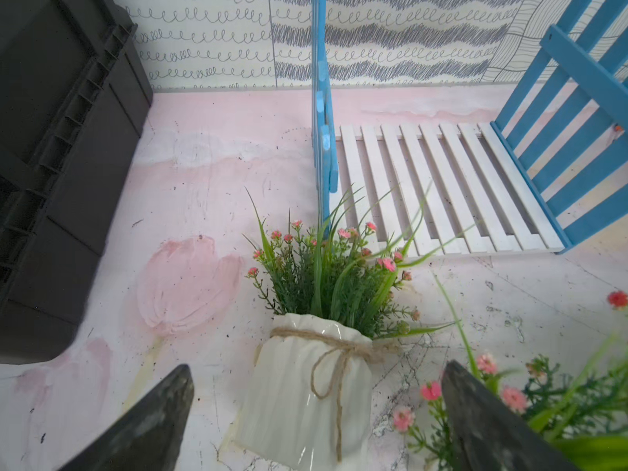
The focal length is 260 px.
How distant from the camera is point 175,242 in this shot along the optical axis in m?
0.314

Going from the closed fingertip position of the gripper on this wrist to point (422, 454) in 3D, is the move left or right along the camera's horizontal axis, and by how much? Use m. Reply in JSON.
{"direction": "right", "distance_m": 0.088}

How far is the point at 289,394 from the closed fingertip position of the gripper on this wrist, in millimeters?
90

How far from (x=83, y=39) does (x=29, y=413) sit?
13.46 inches

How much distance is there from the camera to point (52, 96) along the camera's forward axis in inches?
9.69

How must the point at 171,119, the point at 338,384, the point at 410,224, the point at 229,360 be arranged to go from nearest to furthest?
the point at 338,384 → the point at 229,360 → the point at 410,224 → the point at 171,119

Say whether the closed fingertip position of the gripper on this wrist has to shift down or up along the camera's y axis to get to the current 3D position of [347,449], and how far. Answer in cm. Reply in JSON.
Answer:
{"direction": "down", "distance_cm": 7.0}

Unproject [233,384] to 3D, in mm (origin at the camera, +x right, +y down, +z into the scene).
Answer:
(-72, 126, 242)

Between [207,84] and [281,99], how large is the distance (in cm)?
15.0

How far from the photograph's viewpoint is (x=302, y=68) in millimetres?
472

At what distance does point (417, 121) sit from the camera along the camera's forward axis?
0.431 meters

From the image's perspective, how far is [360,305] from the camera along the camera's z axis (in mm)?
216

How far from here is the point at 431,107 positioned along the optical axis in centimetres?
44.9

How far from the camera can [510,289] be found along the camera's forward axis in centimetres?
29.0

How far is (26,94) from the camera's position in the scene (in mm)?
222

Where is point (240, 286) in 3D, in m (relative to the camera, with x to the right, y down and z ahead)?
(-0.079, 0.051, 0.288)

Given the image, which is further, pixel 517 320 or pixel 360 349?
pixel 517 320

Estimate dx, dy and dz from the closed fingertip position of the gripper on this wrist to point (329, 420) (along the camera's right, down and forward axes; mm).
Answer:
(7, 57, 67)

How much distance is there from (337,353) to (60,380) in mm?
256

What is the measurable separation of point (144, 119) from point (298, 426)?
1.474 ft

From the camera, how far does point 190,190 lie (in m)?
0.352

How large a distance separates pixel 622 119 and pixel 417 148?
193 millimetres

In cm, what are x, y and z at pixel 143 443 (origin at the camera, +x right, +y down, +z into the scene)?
(-4.5, 5.1, 7.1)

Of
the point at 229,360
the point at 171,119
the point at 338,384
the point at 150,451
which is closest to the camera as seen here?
the point at 150,451

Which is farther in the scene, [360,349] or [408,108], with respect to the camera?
[408,108]

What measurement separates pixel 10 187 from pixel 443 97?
566mm
